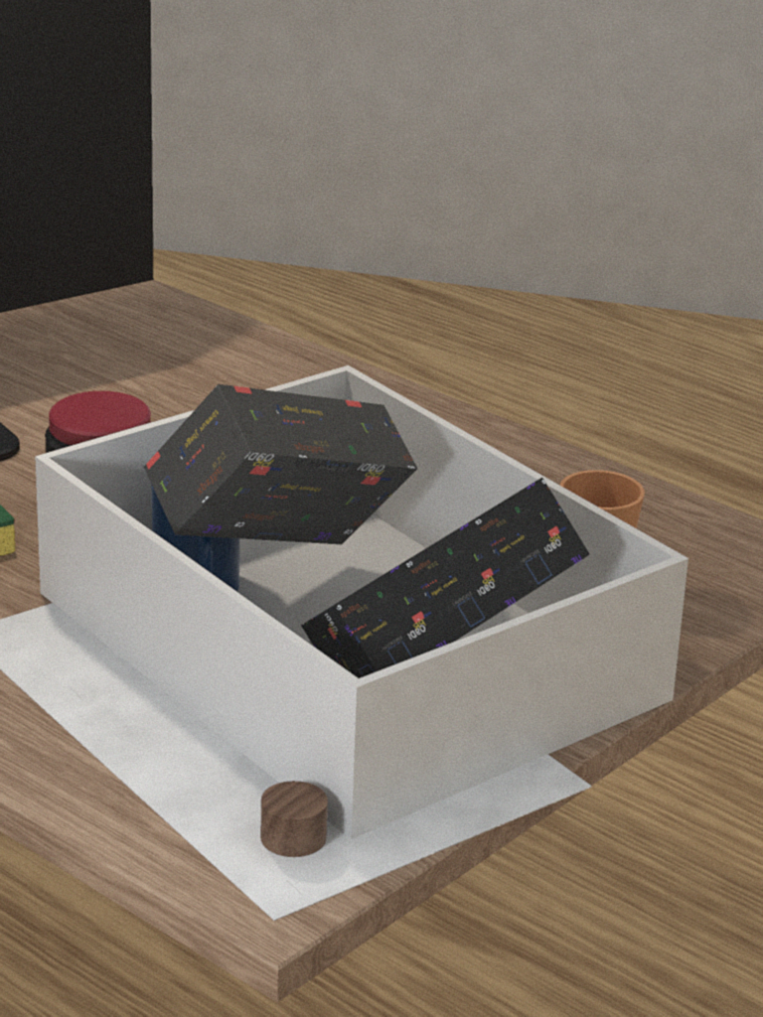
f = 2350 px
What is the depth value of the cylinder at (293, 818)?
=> 1.54m
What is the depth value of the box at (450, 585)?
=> 1.64m
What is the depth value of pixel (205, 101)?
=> 4.30m
